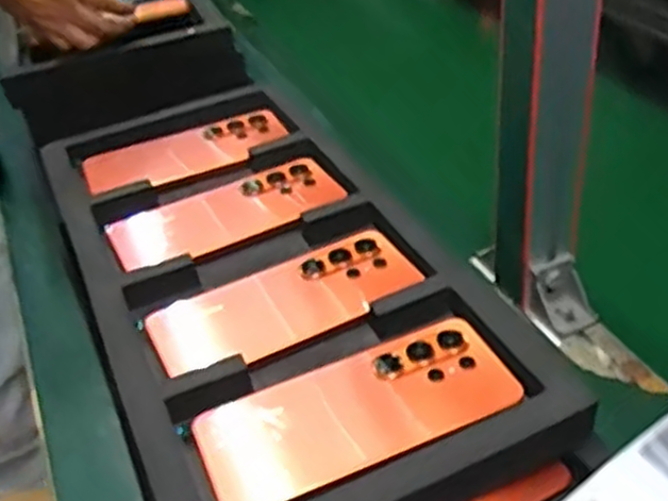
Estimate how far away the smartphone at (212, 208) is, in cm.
59.7
